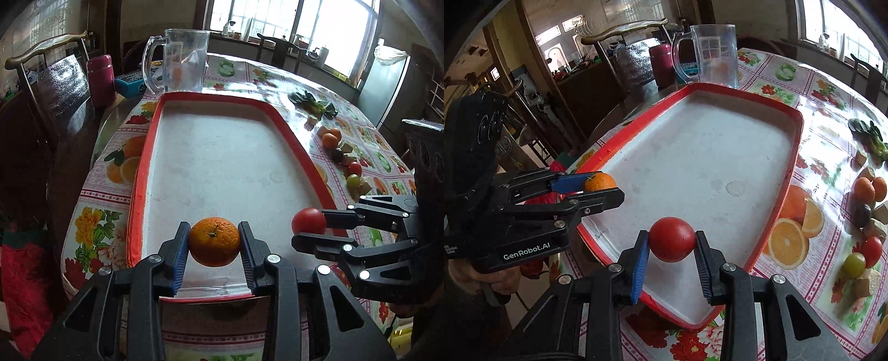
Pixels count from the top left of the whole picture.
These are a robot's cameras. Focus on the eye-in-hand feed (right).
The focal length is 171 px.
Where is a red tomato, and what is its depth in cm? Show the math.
Location: (673, 239)
Edge pixels: (654, 222), (687, 255)
Apparent size = √((687 − 654)² + (255 − 222)²) = 47 px
Actual size ≈ 3.1 cm
Depth = focal length × actual size / apparent size = 171 × 3.1 / 47 = 11.3 cm
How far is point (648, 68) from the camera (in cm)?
58.1
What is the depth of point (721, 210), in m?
0.157
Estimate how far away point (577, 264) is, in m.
0.152
